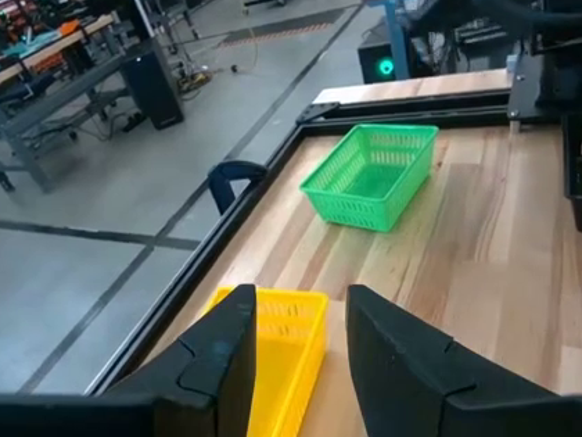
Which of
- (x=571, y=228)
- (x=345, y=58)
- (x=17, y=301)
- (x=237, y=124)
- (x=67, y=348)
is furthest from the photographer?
(x=345, y=58)

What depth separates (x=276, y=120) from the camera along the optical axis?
3.10 meters

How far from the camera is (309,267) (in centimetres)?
50.2

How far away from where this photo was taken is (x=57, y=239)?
2641 millimetres

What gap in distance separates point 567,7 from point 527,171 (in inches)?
6.80

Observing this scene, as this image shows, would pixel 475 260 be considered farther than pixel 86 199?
No

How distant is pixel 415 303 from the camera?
1.383ft

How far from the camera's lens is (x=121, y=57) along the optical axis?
3421 millimetres

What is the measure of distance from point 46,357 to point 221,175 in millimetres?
1607

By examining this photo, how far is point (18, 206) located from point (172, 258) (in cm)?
183.1

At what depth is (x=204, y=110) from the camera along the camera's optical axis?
367.9 cm

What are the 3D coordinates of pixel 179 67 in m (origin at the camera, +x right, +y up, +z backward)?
(-1.095, 1.478, -4.366)

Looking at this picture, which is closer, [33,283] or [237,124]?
[33,283]

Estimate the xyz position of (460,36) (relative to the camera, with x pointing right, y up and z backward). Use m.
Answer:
(0.954, 1.024, -2.605)

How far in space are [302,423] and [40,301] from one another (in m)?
2.21

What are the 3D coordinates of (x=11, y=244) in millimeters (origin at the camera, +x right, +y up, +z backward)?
(-1785, -167, -2751)

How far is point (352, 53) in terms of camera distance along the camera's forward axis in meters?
3.69

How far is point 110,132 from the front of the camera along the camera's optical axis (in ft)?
12.88

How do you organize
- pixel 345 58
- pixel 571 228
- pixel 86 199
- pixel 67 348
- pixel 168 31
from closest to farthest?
pixel 571 228, pixel 67 348, pixel 86 199, pixel 345 58, pixel 168 31

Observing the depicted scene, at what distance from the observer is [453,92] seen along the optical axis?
70.2 cm

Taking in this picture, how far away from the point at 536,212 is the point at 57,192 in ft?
11.13

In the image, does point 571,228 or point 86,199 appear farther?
point 86,199

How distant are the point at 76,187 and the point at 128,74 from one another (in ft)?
3.17
